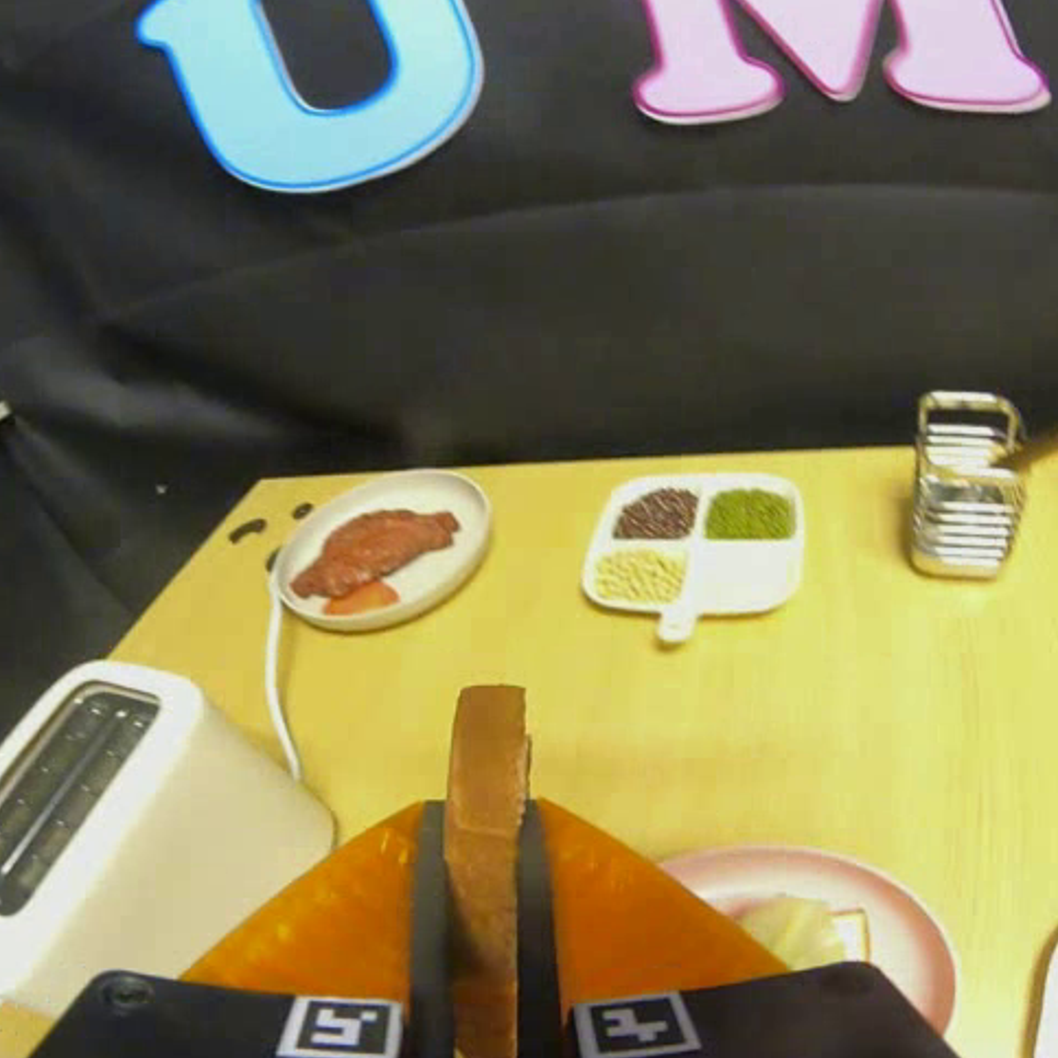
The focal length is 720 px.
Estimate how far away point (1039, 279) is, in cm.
47.9
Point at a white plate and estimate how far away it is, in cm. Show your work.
Position in the image: (417, 491)
Edges: (281, 601), (489, 504)
Apparent size = √((489 - 281)² + (601 - 504)²) = 230 px
True size ≈ 21.9 cm
Distance from the camera = focal length · true size / apparent size = 720 · 21.9 / 230 = 68.6 cm
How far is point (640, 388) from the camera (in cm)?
68.3
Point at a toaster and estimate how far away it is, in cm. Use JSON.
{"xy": [125, 831], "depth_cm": 24.8}
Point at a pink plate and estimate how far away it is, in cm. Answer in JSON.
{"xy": [739, 875], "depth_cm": 29.5}
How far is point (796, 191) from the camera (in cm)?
50.9
